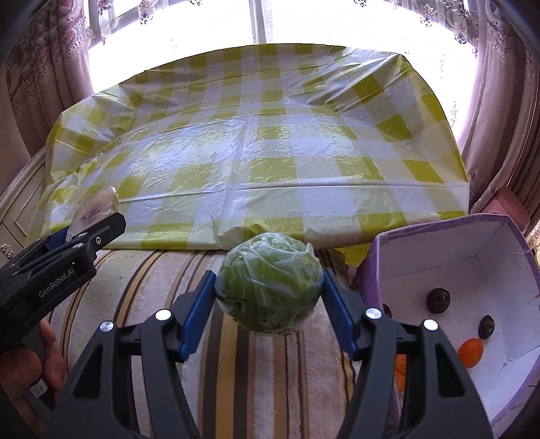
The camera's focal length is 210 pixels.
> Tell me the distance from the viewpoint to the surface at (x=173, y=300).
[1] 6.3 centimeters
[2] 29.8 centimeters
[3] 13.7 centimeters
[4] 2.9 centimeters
3
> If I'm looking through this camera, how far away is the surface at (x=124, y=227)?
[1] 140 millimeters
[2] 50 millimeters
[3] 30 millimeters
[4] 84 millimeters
1
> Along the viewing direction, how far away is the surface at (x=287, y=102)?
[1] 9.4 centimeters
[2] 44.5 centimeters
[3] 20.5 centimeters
2
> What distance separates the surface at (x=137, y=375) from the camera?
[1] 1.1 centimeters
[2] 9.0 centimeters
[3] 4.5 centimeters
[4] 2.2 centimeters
2
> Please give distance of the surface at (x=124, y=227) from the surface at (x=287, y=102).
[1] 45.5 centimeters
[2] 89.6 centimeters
1
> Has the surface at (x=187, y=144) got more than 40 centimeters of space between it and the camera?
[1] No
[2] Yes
1
